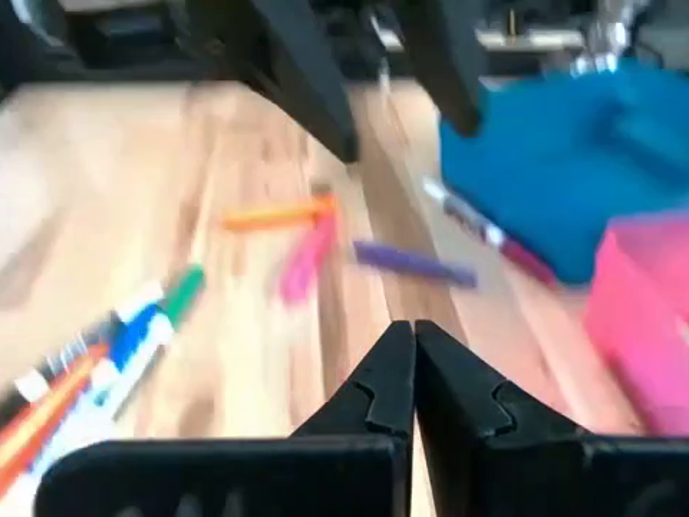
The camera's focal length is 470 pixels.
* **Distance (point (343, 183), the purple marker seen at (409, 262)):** 11.5 centimeters
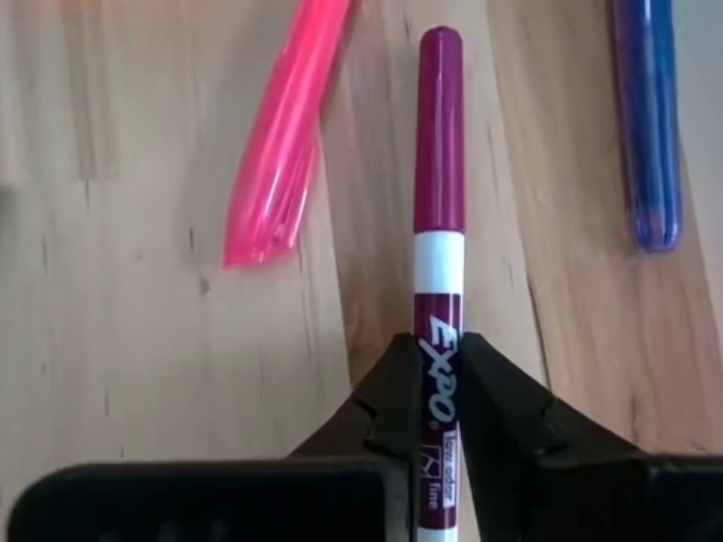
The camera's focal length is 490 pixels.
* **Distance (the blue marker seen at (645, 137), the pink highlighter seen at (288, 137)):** 7.6 centimeters
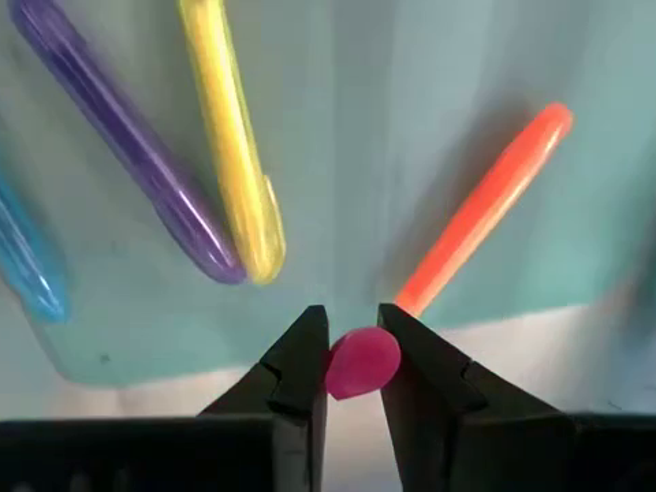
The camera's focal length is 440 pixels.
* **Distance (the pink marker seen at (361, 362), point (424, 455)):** 1.9 centimeters
